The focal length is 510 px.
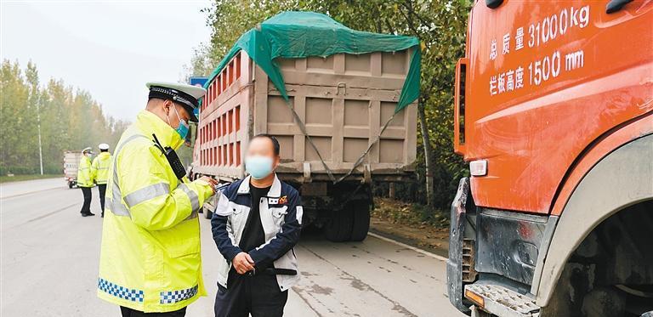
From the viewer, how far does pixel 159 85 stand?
2471 mm

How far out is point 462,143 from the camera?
10.9 ft

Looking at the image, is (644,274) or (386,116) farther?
(386,116)

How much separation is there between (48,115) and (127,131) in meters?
62.7

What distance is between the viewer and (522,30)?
249cm

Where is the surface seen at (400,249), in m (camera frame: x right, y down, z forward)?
(1.14, 1.39, 7.73)

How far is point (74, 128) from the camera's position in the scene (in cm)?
6925

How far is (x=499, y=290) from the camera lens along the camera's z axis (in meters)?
2.56

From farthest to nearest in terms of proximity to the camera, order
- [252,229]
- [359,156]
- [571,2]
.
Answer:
1. [359,156]
2. [252,229]
3. [571,2]

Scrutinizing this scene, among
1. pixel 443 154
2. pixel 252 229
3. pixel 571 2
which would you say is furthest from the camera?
pixel 443 154

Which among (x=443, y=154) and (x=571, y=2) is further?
(x=443, y=154)

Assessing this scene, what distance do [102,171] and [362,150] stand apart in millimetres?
7470

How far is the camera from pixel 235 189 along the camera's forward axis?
2.75m

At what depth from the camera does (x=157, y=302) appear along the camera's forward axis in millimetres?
2285

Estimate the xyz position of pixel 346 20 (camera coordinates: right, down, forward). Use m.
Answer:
(0.41, -2.81, 10.31)

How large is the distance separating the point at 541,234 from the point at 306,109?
15.2 feet

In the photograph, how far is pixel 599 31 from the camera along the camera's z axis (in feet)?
6.48

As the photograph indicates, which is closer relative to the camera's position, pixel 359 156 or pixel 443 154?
pixel 359 156

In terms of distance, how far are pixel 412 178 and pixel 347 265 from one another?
5.55ft

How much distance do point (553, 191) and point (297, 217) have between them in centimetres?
127

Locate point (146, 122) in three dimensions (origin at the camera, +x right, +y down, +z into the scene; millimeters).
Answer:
(-853, -169, 2398)

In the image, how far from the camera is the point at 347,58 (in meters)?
6.80

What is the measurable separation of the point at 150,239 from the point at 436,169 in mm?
11675
